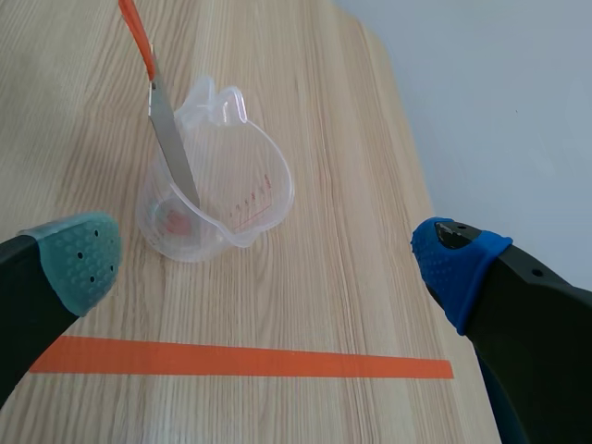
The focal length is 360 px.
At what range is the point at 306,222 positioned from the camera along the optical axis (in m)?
0.379

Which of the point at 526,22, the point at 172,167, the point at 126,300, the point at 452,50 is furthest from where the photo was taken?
the point at 452,50

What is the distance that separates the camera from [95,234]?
0.318ft

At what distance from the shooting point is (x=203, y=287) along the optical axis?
0.913ft

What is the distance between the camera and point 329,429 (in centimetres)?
29.0

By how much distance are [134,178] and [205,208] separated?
60 millimetres

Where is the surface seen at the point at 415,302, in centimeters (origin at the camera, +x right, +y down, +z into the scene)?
(13.7, 9.9, 43.5)

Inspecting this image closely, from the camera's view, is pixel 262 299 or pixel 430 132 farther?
pixel 430 132

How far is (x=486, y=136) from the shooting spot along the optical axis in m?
0.893

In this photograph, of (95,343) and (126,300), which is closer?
(95,343)

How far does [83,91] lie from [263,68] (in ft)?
0.738

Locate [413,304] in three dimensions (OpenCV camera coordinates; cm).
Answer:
(13.4, 10.1, 43.0)

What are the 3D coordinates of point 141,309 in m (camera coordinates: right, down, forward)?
(-0.109, 0.060, 0.243)

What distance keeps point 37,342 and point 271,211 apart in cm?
17.8

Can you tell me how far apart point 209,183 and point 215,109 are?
77mm

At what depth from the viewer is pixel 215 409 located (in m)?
0.245

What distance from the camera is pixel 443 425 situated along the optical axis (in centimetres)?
37.3

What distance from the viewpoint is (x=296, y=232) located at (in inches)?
14.34

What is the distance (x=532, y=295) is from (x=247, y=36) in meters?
0.475

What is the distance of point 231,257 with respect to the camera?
30.5 centimetres

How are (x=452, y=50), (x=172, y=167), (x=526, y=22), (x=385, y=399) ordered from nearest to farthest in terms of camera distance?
(x=172, y=167)
(x=385, y=399)
(x=526, y=22)
(x=452, y=50)

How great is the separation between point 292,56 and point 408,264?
32.5 centimetres

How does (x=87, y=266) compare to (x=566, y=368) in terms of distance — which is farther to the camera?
(x=87, y=266)
